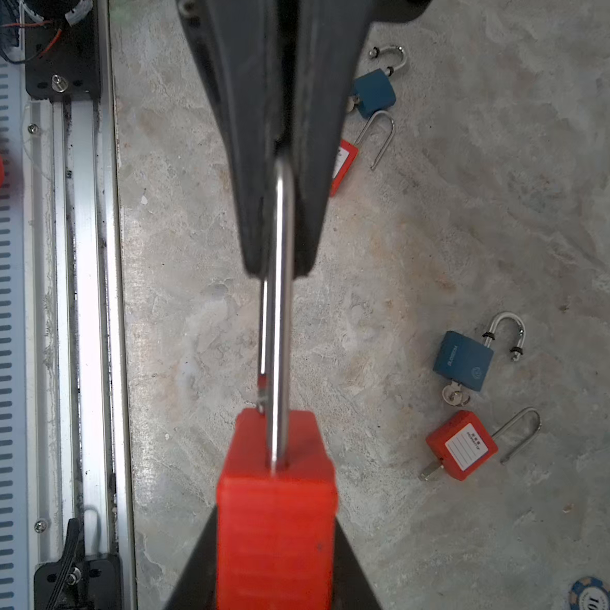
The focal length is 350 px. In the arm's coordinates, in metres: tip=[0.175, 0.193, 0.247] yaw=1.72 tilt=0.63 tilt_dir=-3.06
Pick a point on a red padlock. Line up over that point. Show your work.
Red padlock: pixel (462, 443)
Spot straight below the gripper: (258, 524)
Offset right in the picture ≈ 0.193 m
Offset up in the picture ≈ -0.015 m, ignoring height (the point only appears above the landing spot because of the viewpoint)
Picture right, in the arm's axes = (cos(yaw), sin(yaw)) = (cos(1.72), sin(1.72)) = (-0.149, 0.989)
Picture up, in the arm's axes = (-sin(yaw), cos(yaw)) = (-0.989, -0.149)
Move = offset right × picture right + offset up × picture up = 0.193 × (-0.149, 0.989) + (-0.015) × (-0.989, -0.149) = (-0.014, 0.193) m
Target = tip + move = (0.175, 0.193) + (-0.014, 0.193) = (0.161, 0.386) m
Distance to move = √((-0.014)² + 0.193²) = 0.194 m
Lined up already (within 0.02 m)? 0.194 ≥ 0.02, so no
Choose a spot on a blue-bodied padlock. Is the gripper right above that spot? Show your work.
Blue-bodied padlock: pixel (372, 98)
Spot straight below the gripper: (258, 524)
Offset right in the picture ≈ 0.125 m
Offset up in the picture ≈ 0.302 m
Picture right, in the arm's axes = (cos(yaw), sin(yaw)) = (cos(1.72), sin(1.72)) = (-0.149, 0.989)
Picture up, in the arm's axes = (-sin(yaw), cos(yaw)) = (-0.989, -0.149)
Move = offset right × picture right + offset up × picture up = 0.125 × (-0.149, 0.989) + 0.302 × (-0.989, -0.149) = (-0.317, 0.079) m
Target = tip + move = (0.175, 0.193) + (-0.317, 0.079) = (-0.142, 0.272) m
Distance to move = √((-0.317)² + 0.079²) = 0.327 m
Lined up (within 0.02 m)? 0.327 ≥ 0.02, so no
